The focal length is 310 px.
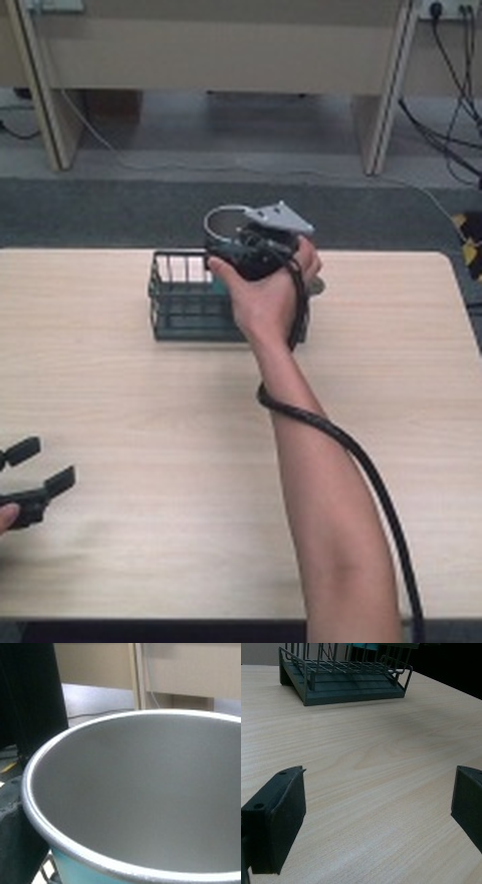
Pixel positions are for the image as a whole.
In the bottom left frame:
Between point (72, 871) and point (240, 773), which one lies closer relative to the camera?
point (72, 871)

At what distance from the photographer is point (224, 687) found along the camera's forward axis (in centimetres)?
132.2

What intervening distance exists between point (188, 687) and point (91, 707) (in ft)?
3.203

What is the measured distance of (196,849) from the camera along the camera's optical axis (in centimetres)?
14.1

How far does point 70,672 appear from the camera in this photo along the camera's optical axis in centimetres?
166.3

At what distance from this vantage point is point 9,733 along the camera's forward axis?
1.531 m

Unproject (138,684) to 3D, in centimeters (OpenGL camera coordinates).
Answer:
(9.2, 37.3, -147.6)

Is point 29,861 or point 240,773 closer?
point 29,861

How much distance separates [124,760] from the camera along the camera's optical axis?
0.411ft

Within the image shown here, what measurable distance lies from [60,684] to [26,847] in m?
1.242

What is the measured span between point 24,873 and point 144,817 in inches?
2.68

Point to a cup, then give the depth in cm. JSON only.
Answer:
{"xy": [187, 830], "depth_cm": 14.1}

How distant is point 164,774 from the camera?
0.133m

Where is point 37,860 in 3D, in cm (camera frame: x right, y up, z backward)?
(-2.3, -2.7, -8.8)

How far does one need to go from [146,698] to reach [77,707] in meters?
0.873

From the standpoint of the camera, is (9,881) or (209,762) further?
(209,762)

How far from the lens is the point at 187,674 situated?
4.485 feet

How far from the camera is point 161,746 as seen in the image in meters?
0.128
